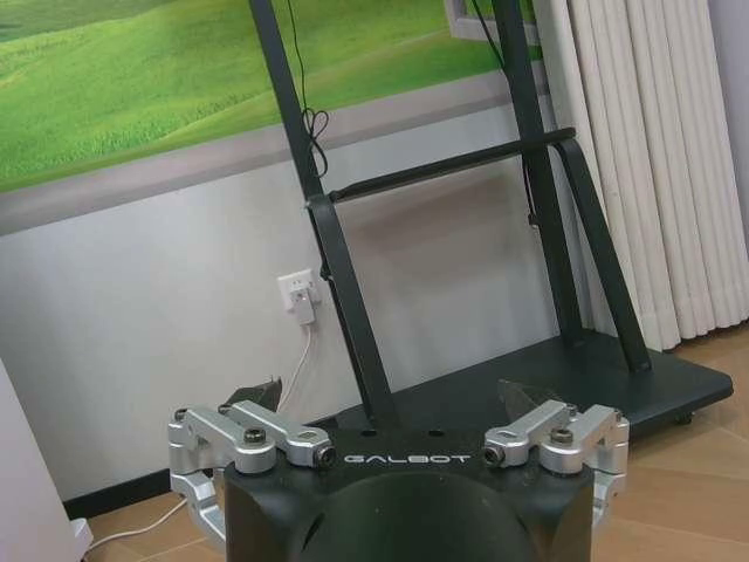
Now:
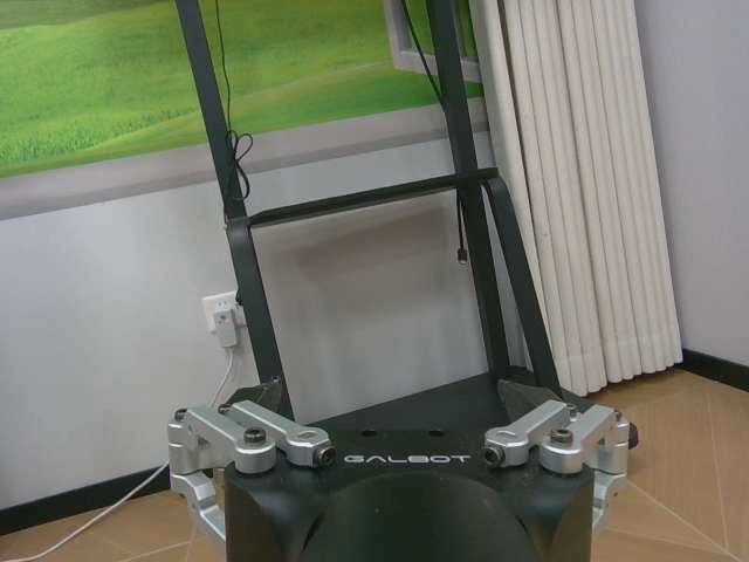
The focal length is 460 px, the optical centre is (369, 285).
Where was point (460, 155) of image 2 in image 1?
[525, 119]
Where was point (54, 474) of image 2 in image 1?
[150, 455]
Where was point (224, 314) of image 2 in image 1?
[300, 292]
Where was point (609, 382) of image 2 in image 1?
[683, 339]
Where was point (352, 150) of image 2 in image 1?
[414, 122]
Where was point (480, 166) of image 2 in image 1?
[546, 130]
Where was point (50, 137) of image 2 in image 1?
[126, 130]
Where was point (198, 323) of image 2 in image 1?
[274, 303]
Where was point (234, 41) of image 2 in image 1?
[294, 21]
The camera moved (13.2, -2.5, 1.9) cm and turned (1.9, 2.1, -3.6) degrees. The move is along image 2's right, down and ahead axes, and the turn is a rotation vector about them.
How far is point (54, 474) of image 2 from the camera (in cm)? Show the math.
Same point in image 1: (150, 455)
Lens distortion: small
With the camera's turn undone = (150, 455) rotated by (-1.9, -2.1, 3.6) degrees = (115, 461)
Shift in x = 115 - 54 = 61 px
Pixels from centre = 115 - 369 = -254 px
Depth = (focal length * move right - pixels from centre * move ahead) / shift = (460 * 13.2 - (-254) * 1.9) / 61 = (6072 - (-482.6)) / 61 = 6554.6 / 61 = 107.5 cm
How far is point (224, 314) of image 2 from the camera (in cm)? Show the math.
Same point in image 1: (300, 292)
Lens distortion: small
With the camera's turn undone = (300, 292) rotated by (-1.9, -2.1, 3.6) degrees = (282, 302)
Shift in x = 282 - 224 = 58 px
Pixels from centre = 282 - 369 = -87 px
Depth = (focal length * move right - pixels from centre * move ahead) / shift = (460 * 13.2 - (-87) * 1.9) / 58 = (6072 - (-165.3)) / 58 = 6237.3 / 58 = 107.5 cm
